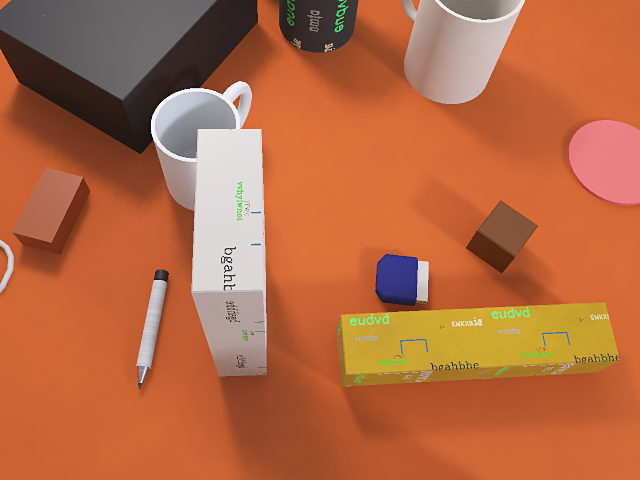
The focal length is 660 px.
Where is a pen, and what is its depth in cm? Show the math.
Position in the image: (151, 324)
Endpoints: (139, 388), (162, 269)
Size in the image = sqrt((162 - 139)^2 + (388 - 269)^2) = 121 px
True size: about 9.3 cm
Distance from the camera = focal length * true size / size in the image = 660 * 9.3 / 121 = 50.7 cm
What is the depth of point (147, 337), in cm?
49.9
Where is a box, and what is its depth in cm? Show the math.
Position in the image: (474, 343)
Endpoints: (338, 350), (613, 335)
Size in the image = sqrt((613 - 338)^2 + (350 - 335)^2) = 275 px
True size: about 20.6 cm
Distance from the camera = focal length * true size / size in the image = 660 * 20.6 / 275 = 49.4 cm
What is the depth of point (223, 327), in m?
0.39
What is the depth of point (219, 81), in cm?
61.6
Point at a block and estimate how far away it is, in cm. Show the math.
Position in the image: (52, 211)
Endpoints: (34, 247), (69, 174)
Size in the image = sqrt((69 - 34)^2 + (247 - 174)^2) = 81 px
True size: about 6.5 cm
Distance from the camera = focal length * true size / size in the image = 660 * 6.5 / 81 = 53.0 cm
